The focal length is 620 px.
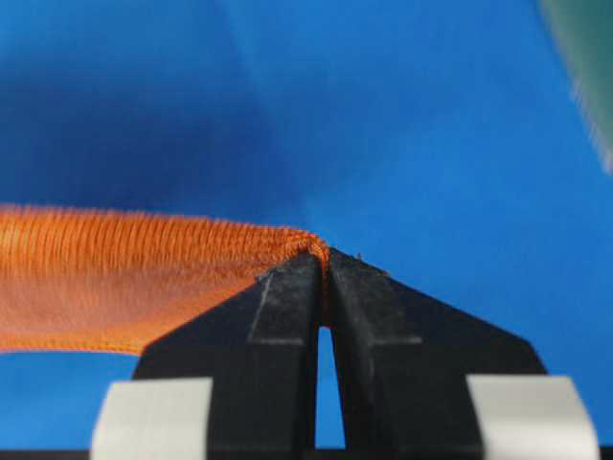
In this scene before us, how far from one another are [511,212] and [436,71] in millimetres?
86

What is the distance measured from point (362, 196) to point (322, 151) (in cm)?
3.1

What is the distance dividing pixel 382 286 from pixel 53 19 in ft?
0.889

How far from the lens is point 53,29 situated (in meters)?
0.311

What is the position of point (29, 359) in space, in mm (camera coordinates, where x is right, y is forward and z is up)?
(-121, 276, -54)

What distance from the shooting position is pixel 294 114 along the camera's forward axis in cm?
32.2

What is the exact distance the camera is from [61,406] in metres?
0.274

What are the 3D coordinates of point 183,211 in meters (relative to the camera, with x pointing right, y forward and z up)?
(-0.058, 0.303, 0.013)

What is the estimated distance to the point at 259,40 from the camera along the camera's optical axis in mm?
326

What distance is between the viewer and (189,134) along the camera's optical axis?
1.022 ft

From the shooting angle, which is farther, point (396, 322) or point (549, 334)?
point (549, 334)

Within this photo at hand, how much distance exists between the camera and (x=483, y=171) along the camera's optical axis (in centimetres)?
33.0

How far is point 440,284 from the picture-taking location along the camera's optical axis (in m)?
0.315

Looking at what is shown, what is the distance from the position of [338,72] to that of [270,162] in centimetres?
6.3

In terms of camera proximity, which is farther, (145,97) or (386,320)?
(145,97)

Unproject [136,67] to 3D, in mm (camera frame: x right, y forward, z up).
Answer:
(-84, 314, 86)

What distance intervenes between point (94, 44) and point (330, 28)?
123 millimetres

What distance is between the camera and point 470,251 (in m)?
0.321

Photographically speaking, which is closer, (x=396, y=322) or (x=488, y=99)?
(x=396, y=322)

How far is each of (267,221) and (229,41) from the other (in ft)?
0.320

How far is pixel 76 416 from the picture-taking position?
0.275 metres
